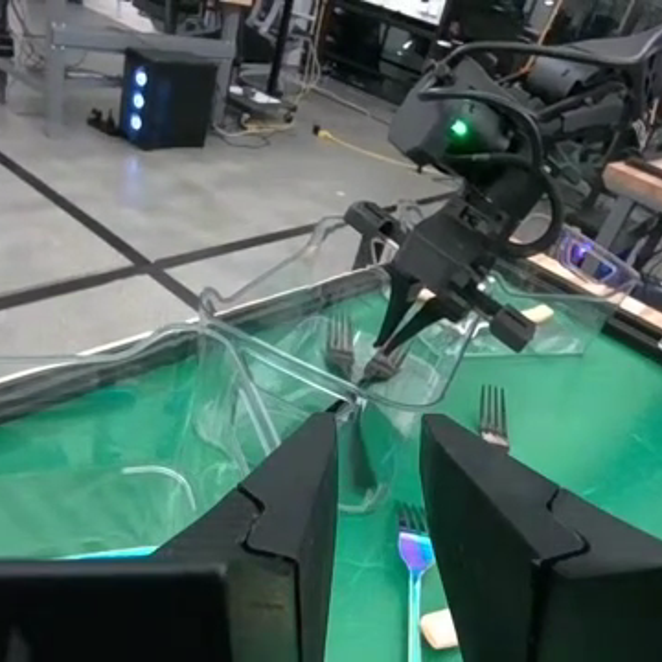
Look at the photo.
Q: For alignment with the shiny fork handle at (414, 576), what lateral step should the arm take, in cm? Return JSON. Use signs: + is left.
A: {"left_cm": -4.4}
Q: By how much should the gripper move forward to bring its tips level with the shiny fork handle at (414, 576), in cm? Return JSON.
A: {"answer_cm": 19.2}
